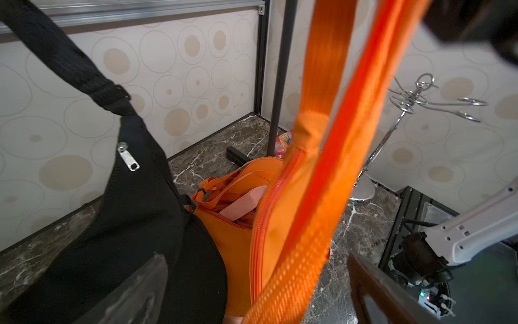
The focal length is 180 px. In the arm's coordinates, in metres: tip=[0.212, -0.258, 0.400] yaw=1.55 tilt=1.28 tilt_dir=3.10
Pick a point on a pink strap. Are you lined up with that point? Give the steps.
Pink strap: at (245, 204)
Spot straight below the gripper: below the image
Error right in the image ≈ -0.012 m
Error up in the image ≈ 0.228 m
Image right, in the arm's axes = (cos(yaw), sin(yaw)) = (cos(1.55), sin(1.55)) = (0.021, 1.000)
Image up, in the arm's axes = (-sin(yaw), cos(yaw)) = (-1.000, 0.021)
Move = error right · image right + error up · image up = -0.012 · (0.021, 1.000) + 0.228 · (-1.000, 0.021) = (-0.228, -0.007) m
New position = tip + move = (0.212, -0.258) + (-0.228, -0.007) = (-0.016, -0.265) m
Distance to move = √((-0.228)² + (-0.007)²) = 0.228 m
Lined up (within 0.02 m)? 0.228 ≥ 0.02, so no
